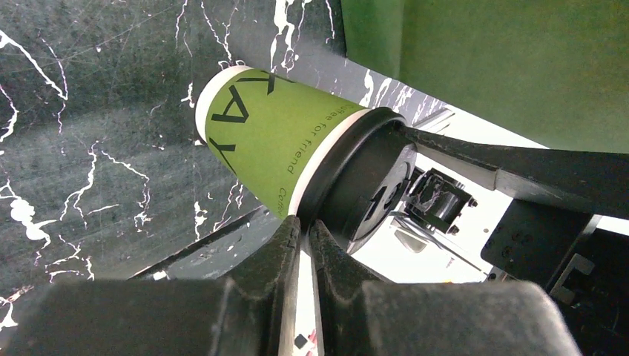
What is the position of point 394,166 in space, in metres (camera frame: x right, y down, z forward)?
(0.038, -0.006, 0.141)

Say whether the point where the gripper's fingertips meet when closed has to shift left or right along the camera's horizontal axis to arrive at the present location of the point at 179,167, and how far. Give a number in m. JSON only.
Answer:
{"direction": "left", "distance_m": 0.084}

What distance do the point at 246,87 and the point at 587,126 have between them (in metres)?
0.192

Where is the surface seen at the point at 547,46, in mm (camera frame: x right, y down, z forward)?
(123, -69, 163)

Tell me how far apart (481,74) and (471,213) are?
11.12 inches

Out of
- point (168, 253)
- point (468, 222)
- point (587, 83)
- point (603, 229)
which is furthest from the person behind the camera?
point (468, 222)

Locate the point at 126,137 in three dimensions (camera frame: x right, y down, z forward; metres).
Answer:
(-0.100, -0.024, 0.175)

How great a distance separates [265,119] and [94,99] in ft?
0.268

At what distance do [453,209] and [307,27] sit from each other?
33.0 centimetres

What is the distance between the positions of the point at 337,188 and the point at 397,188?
0.057 m

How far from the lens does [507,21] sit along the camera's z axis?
0.554 feet

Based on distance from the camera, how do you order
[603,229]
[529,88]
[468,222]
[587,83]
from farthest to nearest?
[468,222] → [529,88] → [587,83] → [603,229]

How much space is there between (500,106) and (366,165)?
0.436 feet

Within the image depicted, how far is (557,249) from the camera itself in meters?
0.140

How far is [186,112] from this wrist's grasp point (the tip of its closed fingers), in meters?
0.105

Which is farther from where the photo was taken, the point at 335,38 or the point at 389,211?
the point at 335,38

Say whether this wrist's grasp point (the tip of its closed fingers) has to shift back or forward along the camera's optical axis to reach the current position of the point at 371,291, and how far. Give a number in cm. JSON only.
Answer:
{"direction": "back", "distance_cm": 11.6}

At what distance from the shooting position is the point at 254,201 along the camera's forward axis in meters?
0.307

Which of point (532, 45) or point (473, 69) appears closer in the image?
point (532, 45)

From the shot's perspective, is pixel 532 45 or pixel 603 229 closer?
pixel 603 229

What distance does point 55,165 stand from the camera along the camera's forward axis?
0.507 feet

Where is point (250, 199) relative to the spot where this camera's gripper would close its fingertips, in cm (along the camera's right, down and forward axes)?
(-5.2, -0.1, 14.9)

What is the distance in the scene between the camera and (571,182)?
0.119 meters

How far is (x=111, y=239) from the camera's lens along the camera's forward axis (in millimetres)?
203

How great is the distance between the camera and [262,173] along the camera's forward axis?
0.523ft

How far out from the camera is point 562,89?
17.3 centimetres

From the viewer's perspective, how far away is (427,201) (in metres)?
0.469
